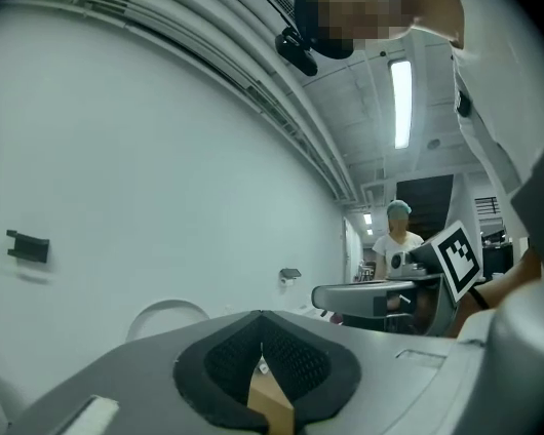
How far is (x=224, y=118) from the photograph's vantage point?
1083mm

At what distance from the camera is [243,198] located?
1.140 metres

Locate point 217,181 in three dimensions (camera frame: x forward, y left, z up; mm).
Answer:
(963, 354, 243)

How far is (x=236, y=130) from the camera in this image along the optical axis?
1.179 meters

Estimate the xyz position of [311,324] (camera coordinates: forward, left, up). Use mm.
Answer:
(79, -25, -63)

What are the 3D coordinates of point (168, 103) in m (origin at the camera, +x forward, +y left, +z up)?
(0.721, 0.612, 0.728)

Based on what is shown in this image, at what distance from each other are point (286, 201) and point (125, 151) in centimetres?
141.6

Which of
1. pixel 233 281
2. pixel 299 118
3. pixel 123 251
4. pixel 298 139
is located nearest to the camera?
pixel 123 251

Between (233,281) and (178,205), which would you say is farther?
(233,281)

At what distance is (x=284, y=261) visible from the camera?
147.5 cm

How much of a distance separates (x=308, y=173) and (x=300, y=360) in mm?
2416

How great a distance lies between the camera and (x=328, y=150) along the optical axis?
2000mm

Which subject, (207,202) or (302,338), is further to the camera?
(207,202)

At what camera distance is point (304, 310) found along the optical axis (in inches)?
46.59

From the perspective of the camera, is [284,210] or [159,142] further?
[284,210]

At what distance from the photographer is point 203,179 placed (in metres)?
0.883

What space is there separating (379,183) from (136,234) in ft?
10.850

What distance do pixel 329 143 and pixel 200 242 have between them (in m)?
1.759

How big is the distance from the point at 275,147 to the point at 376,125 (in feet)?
4.638

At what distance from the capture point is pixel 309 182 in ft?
7.473

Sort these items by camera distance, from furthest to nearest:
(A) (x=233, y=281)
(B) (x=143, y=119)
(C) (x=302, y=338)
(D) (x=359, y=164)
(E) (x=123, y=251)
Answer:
(D) (x=359, y=164) > (A) (x=233, y=281) > (B) (x=143, y=119) > (E) (x=123, y=251) > (C) (x=302, y=338)

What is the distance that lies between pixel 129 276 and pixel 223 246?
549 mm

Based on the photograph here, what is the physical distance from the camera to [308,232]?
1998mm
